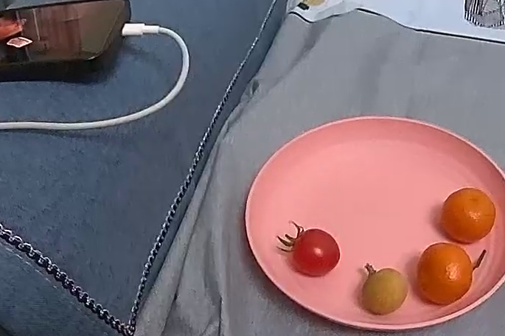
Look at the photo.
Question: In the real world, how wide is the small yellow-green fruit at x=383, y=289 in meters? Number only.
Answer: 0.030

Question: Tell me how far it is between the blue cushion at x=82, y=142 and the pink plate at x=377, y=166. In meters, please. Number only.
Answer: 0.234

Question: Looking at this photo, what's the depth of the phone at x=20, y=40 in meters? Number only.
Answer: 0.305

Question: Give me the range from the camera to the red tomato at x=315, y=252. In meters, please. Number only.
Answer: 0.364

